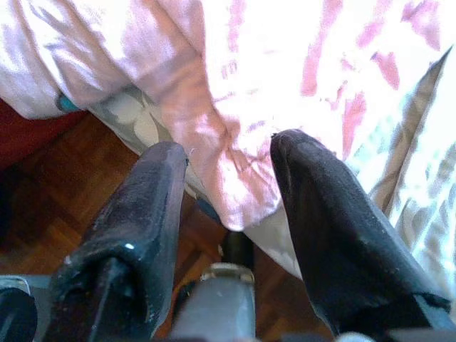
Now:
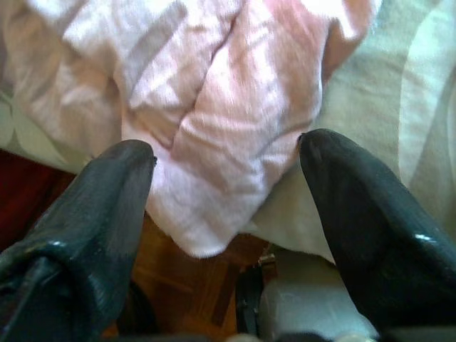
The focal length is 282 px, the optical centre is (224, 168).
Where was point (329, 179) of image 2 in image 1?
on the gripper
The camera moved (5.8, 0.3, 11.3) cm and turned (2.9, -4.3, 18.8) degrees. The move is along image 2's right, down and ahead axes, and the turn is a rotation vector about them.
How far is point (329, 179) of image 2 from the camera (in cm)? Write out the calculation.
Same point in image 1: it moves with the camera, so can't triangulate
Depth ≈ 8.2 cm
